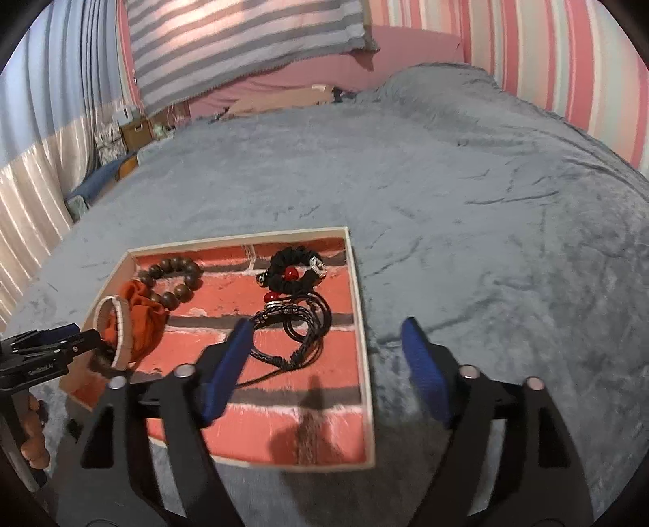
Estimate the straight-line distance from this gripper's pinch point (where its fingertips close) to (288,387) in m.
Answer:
0.095

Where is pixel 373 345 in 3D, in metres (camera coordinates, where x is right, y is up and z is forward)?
(0.043, -0.077, 0.211)

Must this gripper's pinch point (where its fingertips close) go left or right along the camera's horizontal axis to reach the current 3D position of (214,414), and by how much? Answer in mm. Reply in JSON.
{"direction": "left", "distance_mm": 36}

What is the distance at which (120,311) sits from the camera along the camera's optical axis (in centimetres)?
19.2

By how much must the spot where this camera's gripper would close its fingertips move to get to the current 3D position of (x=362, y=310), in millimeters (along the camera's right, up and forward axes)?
(37, -15, 113)

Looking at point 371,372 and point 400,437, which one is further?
point 371,372

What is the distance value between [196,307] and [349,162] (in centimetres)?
41.9

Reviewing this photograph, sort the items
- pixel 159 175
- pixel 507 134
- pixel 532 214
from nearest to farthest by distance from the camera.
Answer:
pixel 532 214, pixel 507 134, pixel 159 175

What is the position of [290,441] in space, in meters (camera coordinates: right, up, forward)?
(-0.026, -0.138, 0.151)

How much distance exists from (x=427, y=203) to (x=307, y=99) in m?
1.249

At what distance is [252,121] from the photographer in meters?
1.027

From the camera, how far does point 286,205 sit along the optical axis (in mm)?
397

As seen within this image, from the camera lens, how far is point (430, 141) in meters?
0.585

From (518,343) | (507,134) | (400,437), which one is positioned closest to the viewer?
(400,437)

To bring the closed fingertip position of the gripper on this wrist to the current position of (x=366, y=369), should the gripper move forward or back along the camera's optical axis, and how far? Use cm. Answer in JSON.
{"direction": "forward", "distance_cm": 3.1}

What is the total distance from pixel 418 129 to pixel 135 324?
854mm

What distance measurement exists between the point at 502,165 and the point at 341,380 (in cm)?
48.1

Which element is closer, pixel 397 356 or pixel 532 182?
pixel 397 356

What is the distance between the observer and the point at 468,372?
0.071m

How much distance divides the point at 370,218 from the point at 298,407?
0.268m

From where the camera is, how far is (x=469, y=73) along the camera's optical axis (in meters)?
0.961

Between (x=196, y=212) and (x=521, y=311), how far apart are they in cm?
52.1

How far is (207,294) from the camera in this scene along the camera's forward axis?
0.271 metres

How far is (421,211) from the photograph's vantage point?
0.356 metres

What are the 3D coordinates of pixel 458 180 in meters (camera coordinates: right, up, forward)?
(0.254, 0.148, 0.412)

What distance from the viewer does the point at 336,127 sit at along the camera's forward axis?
29.51 inches

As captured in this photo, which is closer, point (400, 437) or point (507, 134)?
point (400, 437)
